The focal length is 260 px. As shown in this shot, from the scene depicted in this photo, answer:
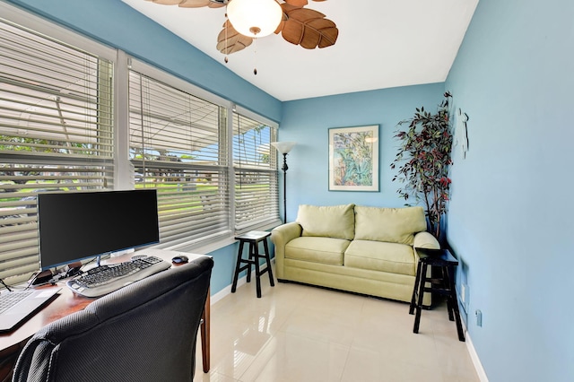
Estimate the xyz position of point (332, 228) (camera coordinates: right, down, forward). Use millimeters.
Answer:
(604, 496, 3490)

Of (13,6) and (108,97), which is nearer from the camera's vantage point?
(13,6)

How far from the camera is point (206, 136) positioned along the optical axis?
278 centimetres

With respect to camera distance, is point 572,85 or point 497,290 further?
point 497,290

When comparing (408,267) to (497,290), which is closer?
(497,290)

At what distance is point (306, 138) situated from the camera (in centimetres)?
412

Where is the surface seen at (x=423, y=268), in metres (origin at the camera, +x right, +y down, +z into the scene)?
(1.21, 0.69, 2.31)

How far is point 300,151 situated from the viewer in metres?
4.16

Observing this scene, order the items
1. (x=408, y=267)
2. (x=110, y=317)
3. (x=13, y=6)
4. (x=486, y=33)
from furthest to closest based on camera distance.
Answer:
(x=408, y=267) → (x=486, y=33) → (x=13, y=6) → (x=110, y=317)

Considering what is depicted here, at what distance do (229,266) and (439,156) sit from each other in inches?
106

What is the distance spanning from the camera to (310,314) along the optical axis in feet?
8.35

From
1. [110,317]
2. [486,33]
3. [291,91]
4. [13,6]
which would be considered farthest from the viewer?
[291,91]

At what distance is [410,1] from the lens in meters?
1.86

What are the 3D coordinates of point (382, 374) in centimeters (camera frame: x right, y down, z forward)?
(64, 123, 176)

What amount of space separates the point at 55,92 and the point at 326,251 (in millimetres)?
2683

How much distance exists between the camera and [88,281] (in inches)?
51.4

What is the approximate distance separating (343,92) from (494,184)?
2689 millimetres

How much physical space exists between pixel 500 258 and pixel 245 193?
2.70m

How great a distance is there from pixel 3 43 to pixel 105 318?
1.71 meters

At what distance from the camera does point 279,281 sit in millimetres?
3316

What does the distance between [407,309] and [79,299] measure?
2.69m

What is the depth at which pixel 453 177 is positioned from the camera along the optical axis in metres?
2.78

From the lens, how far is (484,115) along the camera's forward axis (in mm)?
1727
